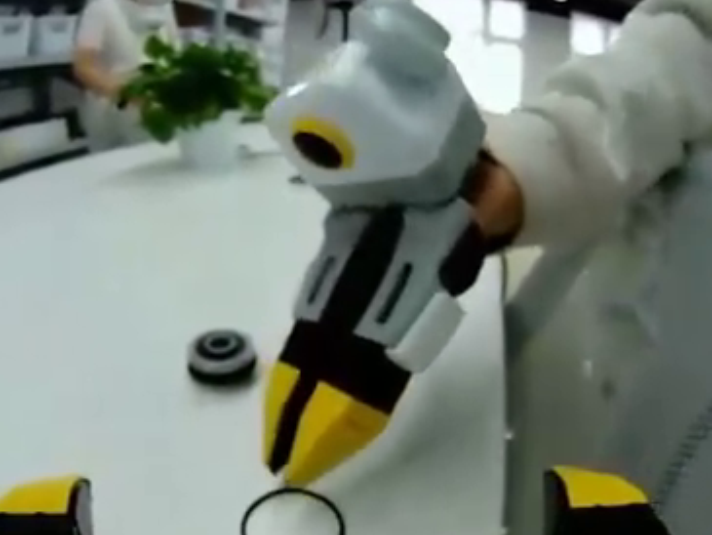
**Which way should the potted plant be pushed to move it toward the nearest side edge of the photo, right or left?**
left

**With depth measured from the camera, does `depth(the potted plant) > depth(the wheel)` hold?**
yes

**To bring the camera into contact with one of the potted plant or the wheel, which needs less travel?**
the wheel

